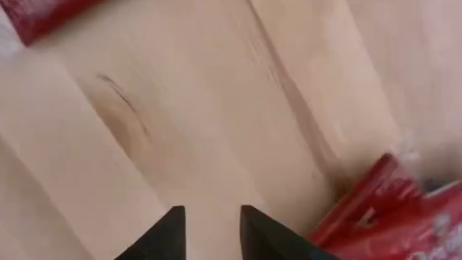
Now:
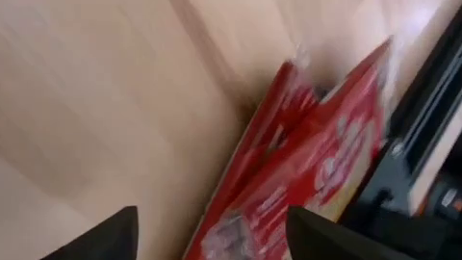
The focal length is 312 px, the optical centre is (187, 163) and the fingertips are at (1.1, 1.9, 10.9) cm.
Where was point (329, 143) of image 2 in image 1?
[423, 237]
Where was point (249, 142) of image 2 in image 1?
[337, 214]
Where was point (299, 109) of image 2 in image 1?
[398, 198]
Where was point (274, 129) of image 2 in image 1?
[364, 210]
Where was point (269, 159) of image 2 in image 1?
[349, 234]
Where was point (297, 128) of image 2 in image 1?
[389, 215]
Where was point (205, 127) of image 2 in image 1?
[297, 194]
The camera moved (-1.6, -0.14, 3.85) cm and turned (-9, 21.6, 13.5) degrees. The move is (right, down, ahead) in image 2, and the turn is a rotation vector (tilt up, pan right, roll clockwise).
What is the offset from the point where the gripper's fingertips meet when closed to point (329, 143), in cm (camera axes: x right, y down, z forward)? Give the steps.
In image 1: (423, 237)
Lens distortion: small
Without the rotation = (423, 237) rotated by (9, -21.6, -13.5) degrees = (276, 144)
Shift in x = 276 − 329 = -53 px
Pixels from centre = 276 − 187 = 89 px
Depth = (focal length × move right − pixels from centre × move ahead) ÷ shift = (312 × (-1.6) − 89 × 3.85) ÷ (-53) = (-499.2 − 342.65) ÷ (-53) = -841.85 ÷ (-53) = 15.9 cm
Right of the camera = (x − centre x) × depth ÷ focal length = (329 − 187) × 15.9 ÷ 312 = 7.2 cm
Down from the camera = (y − centre y) × depth ÷ focal length = (143 − 163) × 15.9 ÷ 312 = -1.0 cm
From the fingertips = (right, down, depth) − fingertips = (7.2, -1.0, 15.9) − (1.1, 1.9, 10.9) = (6.1, -2.9, 5.0) cm
Between the fingers? no
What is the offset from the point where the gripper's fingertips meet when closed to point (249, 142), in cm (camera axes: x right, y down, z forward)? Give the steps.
In image 1: (337, 214)
Lens distortion: small
Without the rotation = (337, 214) rotated by (9, -21.6, -13.5) degrees = (211, 142)
Shift in x = 211 − 249 = -38 px
Pixels from centre = 211 − 187 = 24 px
Depth = (focal length × move right − pixels from centre × move ahead) ÷ shift = (312 × (-1.6) − 24 × 3.85) ÷ (-38) = (-499.2 − 92.4) ÷ (-38) = -591.6 ÷ (-38) = 15.6 cm
Right of the camera = (x − centre x) × depth ÷ focal length = (249 − 187) × 15.6 ÷ 312 = 3.1 cm
Down from the camera = (y − centre y) × depth ÷ focal length = (142 − 163) × 15.6 ÷ 312 = -1.0 cm
From the fingertips = (right, down, depth) − fingertips = (3.1, -1.0, 15.6) − (1.1, 1.9, 10.9) = (2.0, -2.9, 4.7) cm
Between the fingers? no
